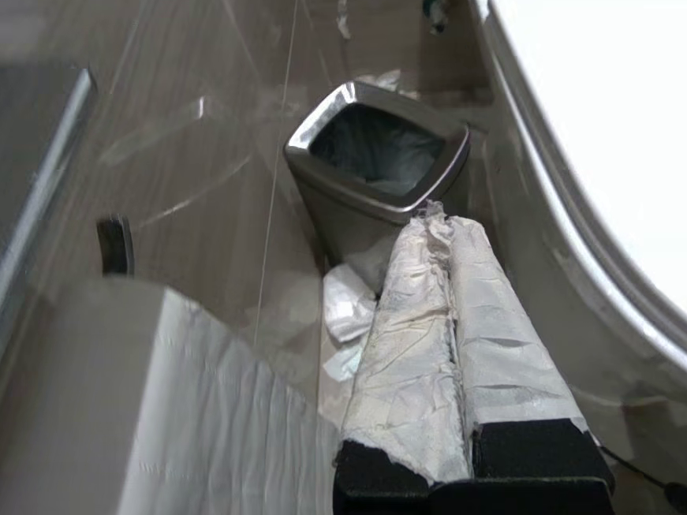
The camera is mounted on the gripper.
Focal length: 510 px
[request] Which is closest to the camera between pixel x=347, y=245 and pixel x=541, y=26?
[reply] pixel x=541, y=26
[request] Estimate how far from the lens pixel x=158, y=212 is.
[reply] 0.419 metres
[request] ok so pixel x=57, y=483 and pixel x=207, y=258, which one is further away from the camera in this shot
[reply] pixel x=207, y=258
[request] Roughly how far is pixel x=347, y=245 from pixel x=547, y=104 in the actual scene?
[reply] 0.412 metres
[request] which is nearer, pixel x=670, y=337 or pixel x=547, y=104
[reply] pixel x=670, y=337
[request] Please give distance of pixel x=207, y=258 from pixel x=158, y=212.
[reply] 0.090 metres
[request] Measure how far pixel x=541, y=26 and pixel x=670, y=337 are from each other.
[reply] 0.344 metres
